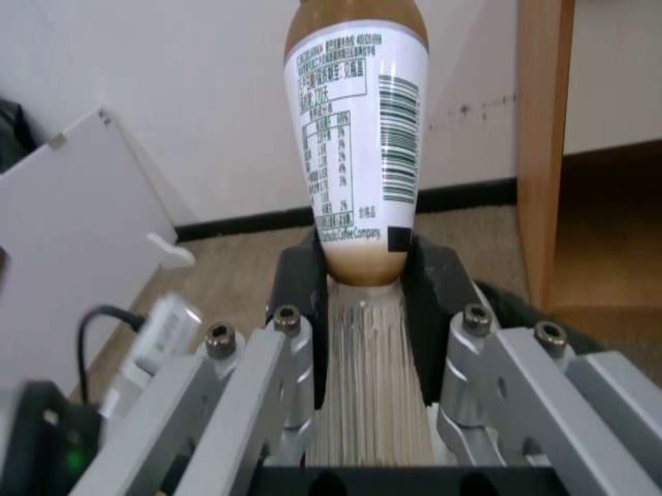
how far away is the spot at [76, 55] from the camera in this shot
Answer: The depth is 947 millimeters.
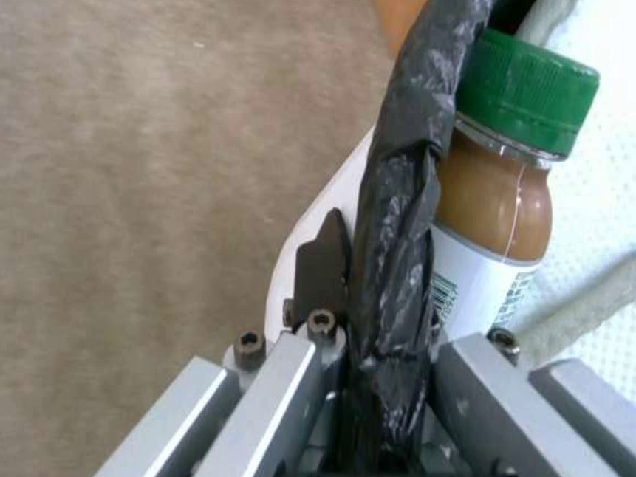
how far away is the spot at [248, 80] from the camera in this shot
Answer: The depth is 465 millimeters.
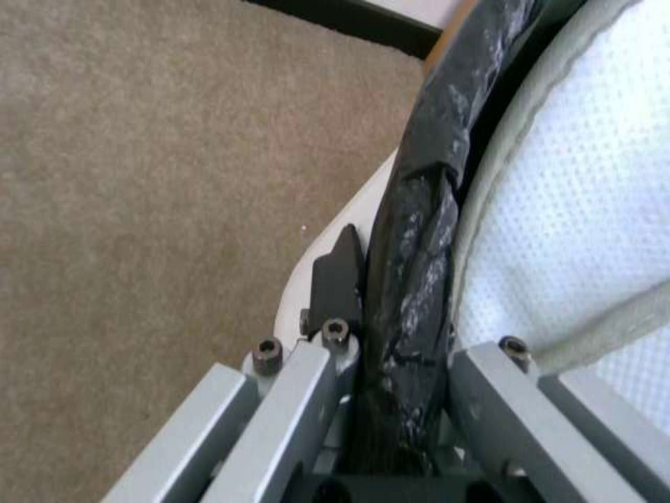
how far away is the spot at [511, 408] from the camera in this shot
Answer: The depth is 74 millimeters.
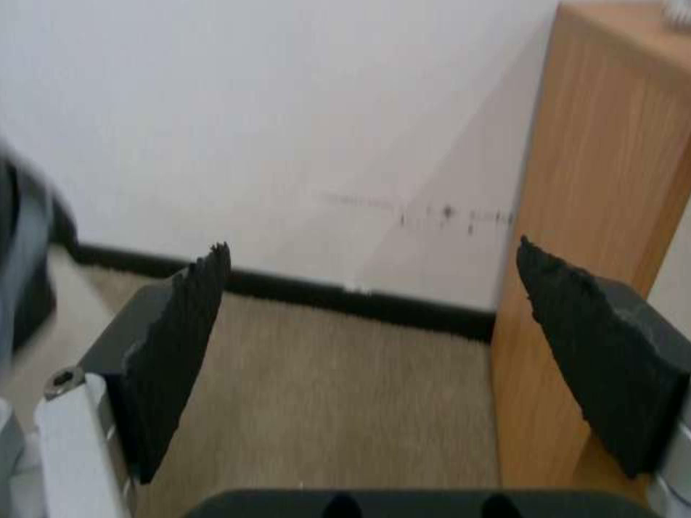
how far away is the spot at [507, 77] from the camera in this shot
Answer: The depth is 498 millimeters.
